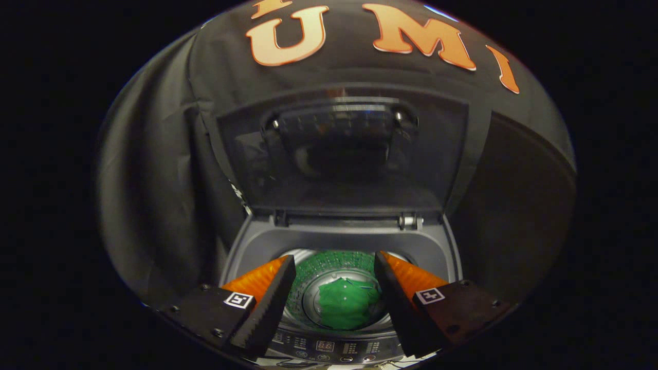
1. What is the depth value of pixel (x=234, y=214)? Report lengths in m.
0.726 m
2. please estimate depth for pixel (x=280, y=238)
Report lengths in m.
0.341 m
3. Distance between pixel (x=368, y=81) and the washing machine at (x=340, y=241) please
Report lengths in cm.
52.4 cm
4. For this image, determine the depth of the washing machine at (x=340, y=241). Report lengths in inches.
13.2 in
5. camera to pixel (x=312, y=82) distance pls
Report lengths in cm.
43.6 cm
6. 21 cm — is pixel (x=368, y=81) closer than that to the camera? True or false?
False
